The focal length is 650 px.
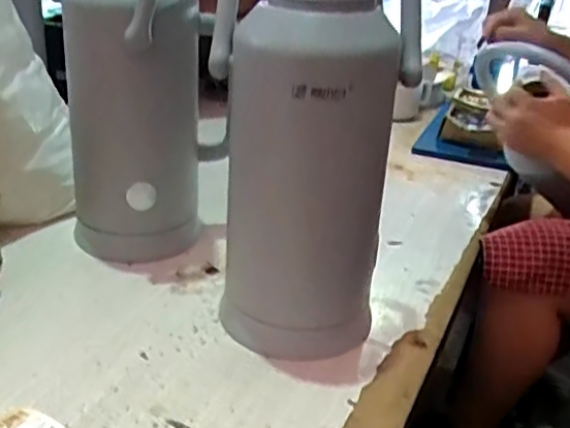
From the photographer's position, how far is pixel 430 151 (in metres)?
1.214

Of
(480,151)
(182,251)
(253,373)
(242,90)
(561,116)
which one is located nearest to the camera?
(242,90)

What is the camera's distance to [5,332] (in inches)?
26.78

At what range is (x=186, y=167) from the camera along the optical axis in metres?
0.815

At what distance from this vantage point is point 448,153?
4.034 ft

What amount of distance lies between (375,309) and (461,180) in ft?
1.558

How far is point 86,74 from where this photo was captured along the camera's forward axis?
0.732 meters

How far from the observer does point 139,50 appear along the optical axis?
0.685 meters

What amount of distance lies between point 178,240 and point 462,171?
22.83 inches

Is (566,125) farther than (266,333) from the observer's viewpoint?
Yes

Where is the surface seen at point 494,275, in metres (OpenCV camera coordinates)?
(0.265, 0.078, 0.834)

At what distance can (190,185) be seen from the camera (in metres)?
0.850

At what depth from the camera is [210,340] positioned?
69.6cm

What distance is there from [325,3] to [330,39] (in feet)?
0.094

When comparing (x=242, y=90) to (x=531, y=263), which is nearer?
(x=242, y=90)

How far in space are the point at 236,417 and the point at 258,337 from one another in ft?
0.320

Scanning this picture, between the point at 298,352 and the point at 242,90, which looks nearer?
the point at 242,90

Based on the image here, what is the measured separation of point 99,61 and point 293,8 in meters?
0.267

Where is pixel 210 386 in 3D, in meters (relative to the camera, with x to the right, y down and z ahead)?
(-0.074, 0.169, 0.632)

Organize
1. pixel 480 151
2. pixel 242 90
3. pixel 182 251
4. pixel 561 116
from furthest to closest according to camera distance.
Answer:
pixel 480 151 > pixel 182 251 > pixel 561 116 > pixel 242 90

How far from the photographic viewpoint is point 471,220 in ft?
3.271

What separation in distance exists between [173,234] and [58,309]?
181mm

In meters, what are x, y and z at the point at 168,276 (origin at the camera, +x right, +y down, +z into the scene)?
(-0.146, 0.079, 0.807)
